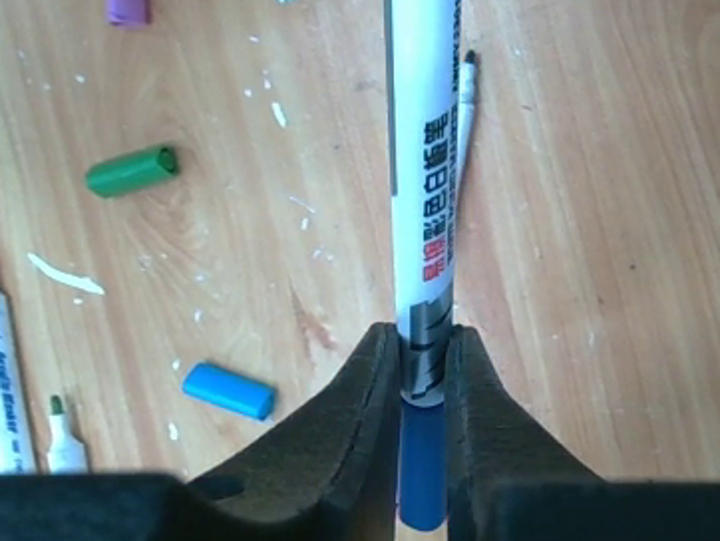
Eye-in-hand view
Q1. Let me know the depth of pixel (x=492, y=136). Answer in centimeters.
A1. 24.4

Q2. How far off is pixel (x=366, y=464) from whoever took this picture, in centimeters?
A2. 8.5

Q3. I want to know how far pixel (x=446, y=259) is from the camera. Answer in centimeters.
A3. 12.8

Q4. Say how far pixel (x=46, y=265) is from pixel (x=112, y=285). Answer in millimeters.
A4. 29

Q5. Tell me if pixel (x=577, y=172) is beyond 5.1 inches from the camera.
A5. yes

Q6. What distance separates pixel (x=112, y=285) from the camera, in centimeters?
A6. 30.1

